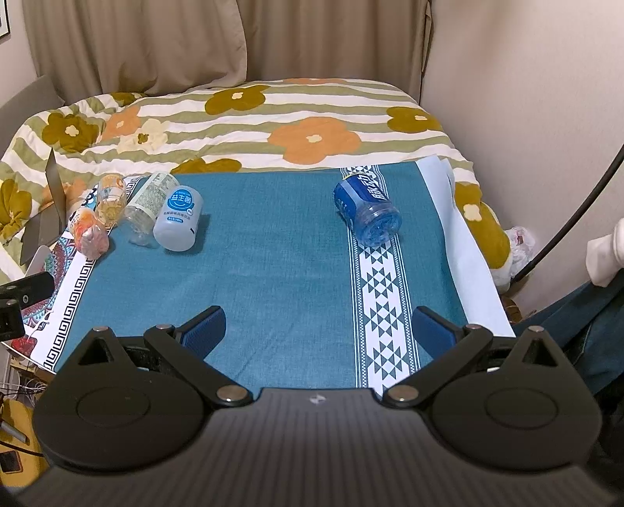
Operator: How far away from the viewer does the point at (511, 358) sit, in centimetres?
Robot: Around 6.2 cm
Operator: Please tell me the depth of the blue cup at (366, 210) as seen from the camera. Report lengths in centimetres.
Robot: Around 34.9 cm
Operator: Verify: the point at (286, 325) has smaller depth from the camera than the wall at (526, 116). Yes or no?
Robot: Yes
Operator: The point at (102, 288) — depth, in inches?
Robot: Around 13.2 in
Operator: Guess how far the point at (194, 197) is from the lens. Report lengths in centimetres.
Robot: Around 37.8 cm
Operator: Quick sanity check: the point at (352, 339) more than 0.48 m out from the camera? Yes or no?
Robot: No
